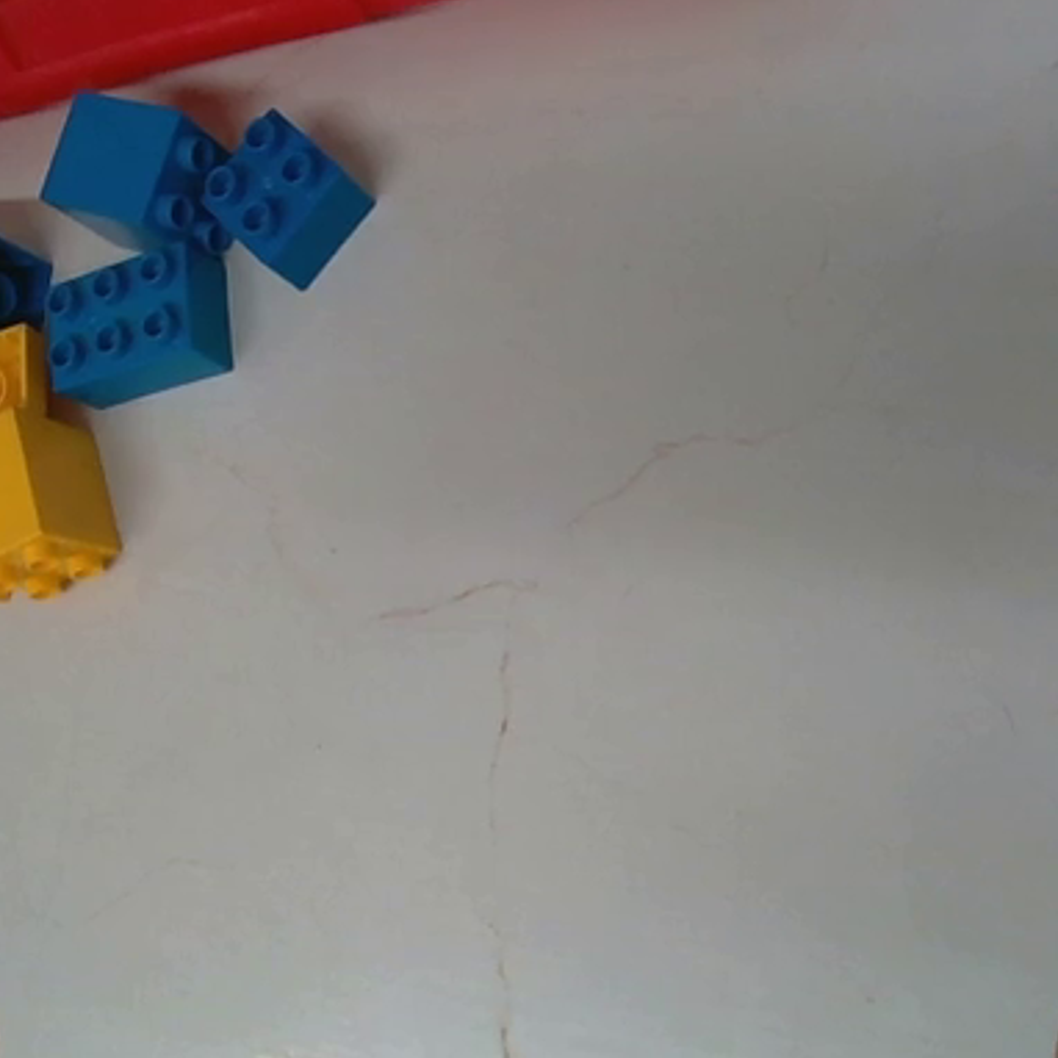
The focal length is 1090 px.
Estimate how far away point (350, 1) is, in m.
0.267
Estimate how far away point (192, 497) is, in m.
0.306
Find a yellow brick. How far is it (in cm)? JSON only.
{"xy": [20, 483], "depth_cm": 28.8}
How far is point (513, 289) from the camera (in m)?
0.276
